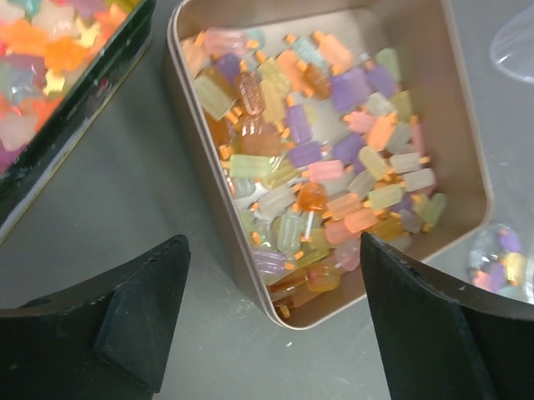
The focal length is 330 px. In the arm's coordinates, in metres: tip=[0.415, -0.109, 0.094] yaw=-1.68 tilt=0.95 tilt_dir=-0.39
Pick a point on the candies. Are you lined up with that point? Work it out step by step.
Candies: pixel (325, 167)
Going straight down, the gripper lands at: (234, 231)
Gap right in the picture ≈ 0.069 m
Gap up in the picture ≈ 0.047 m
Picture right, in the arm's axes = (cos(yaw), sin(yaw)) = (cos(-1.68), sin(-1.68)) = (-0.109, -0.994)
Picture up, in the arm's axes = (-sin(yaw), cos(yaw)) = (0.994, -0.109)
Move = gap right × picture right + gap up × picture up = 0.069 × (-0.109, -0.994) + 0.047 × (0.994, -0.109) = (0.039, -0.074) m
Target = tip + move = (0.415, -0.109) + (0.039, -0.074) = (0.454, -0.183) m
Length of the move = √(0.039² + (-0.074)²) = 0.084 m
Lined up (within 0.02 m)? 0.084 ≥ 0.02, so no
